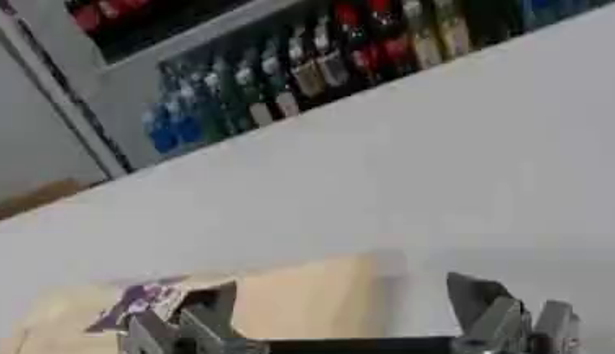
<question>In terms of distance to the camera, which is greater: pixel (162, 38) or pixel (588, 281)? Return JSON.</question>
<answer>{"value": "pixel (162, 38)"}</answer>
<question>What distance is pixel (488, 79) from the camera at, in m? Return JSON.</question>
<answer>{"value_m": 0.42}</answer>
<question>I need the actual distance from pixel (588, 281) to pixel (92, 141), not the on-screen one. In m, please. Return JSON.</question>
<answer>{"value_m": 2.22}</answer>
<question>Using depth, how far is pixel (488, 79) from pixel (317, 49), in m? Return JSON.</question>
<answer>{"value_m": 0.90}</answer>
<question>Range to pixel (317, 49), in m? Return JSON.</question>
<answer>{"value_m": 1.28}</answer>
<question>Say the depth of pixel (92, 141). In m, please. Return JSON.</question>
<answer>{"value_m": 2.22}</answer>
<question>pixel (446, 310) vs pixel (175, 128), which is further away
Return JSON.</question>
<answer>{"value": "pixel (175, 128)"}</answer>
